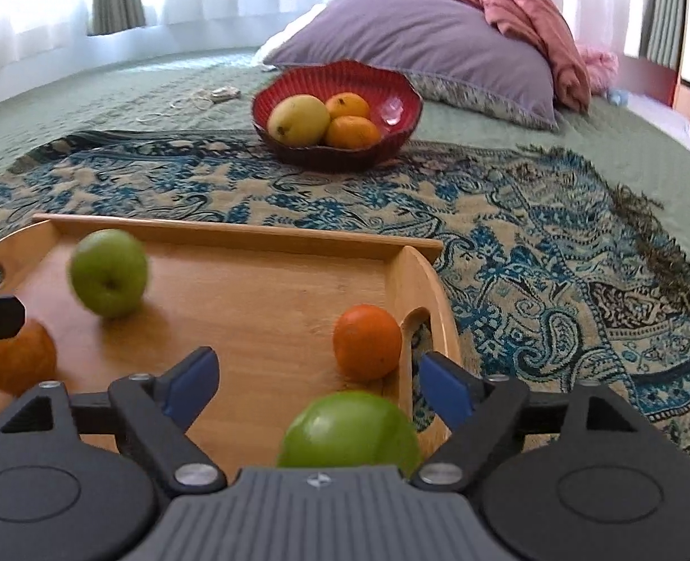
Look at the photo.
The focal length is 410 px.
Where in the image do you see an apple, and how far from the camera (in cm)? Answer: <351, 438>, 14.1 cm
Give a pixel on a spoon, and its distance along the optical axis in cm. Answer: This image doesn't seem to have a spoon in it.
